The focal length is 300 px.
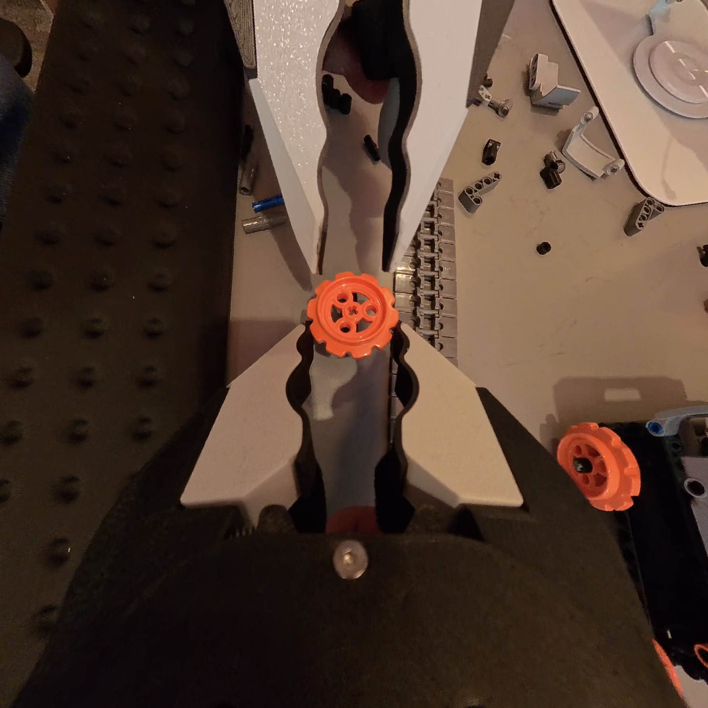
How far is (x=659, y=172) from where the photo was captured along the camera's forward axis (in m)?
0.224

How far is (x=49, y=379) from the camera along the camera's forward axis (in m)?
0.122

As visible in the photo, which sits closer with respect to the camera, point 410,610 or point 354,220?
point 410,610

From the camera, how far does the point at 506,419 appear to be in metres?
0.082

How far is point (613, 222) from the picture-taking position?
8.31 inches

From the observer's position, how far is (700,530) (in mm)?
120

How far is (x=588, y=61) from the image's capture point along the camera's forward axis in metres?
0.240

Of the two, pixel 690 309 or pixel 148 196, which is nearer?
pixel 148 196

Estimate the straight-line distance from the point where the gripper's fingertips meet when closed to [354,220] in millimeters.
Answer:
73

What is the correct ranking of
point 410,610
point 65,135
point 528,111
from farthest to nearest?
point 528,111 → point 65,135 → point 410,610

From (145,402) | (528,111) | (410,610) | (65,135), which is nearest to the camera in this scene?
(410,610)

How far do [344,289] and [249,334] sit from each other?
60mm

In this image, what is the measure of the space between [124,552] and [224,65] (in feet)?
0.782

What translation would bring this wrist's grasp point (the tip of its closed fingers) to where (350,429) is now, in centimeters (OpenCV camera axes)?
(-0.2, 5.4, 0.2)

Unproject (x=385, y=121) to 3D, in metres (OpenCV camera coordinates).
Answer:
(0.015, -0.111, 0.142)

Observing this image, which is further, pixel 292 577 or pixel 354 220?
pixel 354 220

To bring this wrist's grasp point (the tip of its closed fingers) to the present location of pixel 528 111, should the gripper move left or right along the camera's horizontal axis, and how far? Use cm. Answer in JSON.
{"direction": "right", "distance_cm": 13.1}

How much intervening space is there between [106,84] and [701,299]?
1.271 ft

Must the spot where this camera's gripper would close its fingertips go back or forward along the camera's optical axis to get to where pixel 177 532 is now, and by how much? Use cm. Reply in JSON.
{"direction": "back", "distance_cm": 9.6}

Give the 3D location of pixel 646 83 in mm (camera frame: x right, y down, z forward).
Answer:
(235, -217, 238)

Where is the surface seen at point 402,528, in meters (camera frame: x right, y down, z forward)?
(0.023, 0.084, 0.143)

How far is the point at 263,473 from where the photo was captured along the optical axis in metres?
0.067

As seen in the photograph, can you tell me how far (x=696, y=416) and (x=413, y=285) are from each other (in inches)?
5.94

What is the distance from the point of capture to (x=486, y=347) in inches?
6.93

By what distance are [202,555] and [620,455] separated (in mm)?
166

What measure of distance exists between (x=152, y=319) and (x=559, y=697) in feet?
0.527

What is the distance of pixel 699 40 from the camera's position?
10.38 inches
